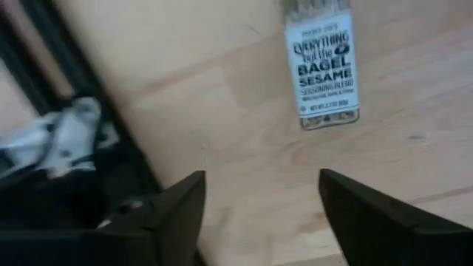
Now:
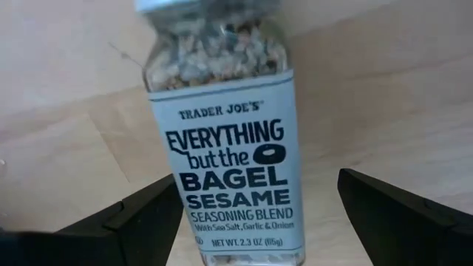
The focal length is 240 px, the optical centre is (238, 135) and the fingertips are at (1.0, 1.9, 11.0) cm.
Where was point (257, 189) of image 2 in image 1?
[336, 70]
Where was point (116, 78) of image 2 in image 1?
[244, 42]
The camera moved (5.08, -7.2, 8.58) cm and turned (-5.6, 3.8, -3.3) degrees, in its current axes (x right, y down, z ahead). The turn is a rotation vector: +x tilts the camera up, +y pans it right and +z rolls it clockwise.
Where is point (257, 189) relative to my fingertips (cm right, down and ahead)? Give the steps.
Match in image 1: (336, 70)
Lens distortion: small
Corrected for the turn = (336, 70) rotated by (5.6, -3.8, 3.3) degrees = (325, 51)
Shift in y = 51 - 189 = -138 px
Pixels from centre = 51 - 135 = -84 px
Depth = (focal length * move down - pixels from centre * move ahead) / shift = (240 * (-7.2) - (-84) * 8.58) / (-138) = (-1728 - (-720.72)) / (-138) = -1007.28 / (-138) = 7.3 cm
Right of the camera = (x - centre x) * depth / focal length = (257 - 238) * 7.3 / 240 = 0.6 cm
Down from the camera = (y - centre y) * depth / focal length = (189 - 135) * 7.3 / 240 = 1.6 cm
Offset = (right, down, depth) - fingertips = (0.6, 1.6, 7.3) - (1.0, 1.9, 11.0) = (-0.4, -0.3, -3.7) cm
Would the fingertips close on that exact spot? maybe
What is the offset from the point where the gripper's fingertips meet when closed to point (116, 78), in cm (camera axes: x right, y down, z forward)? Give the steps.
Match in image 1: (244, 42)
Lens distortion: small
Corrected for the turn = (244, 42) rotated by (5.6, -3.8, 3.3) degrees = (234, 14)
Shift in x = 234 - 116 = 118 px
Pixels from centre = 234 - 238 = -4 px
Depth = (focal length * move right - pixels from centre * move ahead) / shift = (240 * 5.08 - (-4) * 8.58) / 118 = (1219.2 - (-34.32)) / 118 = 1253.52 / 118 = 10.6 cm
Right of the camera = (x - centre x) * depth / focal length = (116 - 238) * 10.6 / 240 = -5.4 cm
Down from the camera = (y - centre y) * depth / focal length = (78 - 135) * 10.6 / 240 = -2.5 cm
Offset = (right, down, depth) - fingertips = (-5.4, -2.5, 10.6) - (1.0, 1.9, 11.0) = (-6.4, -4.4, -0.4) cm
Would the fingertips close on that exact spot? no
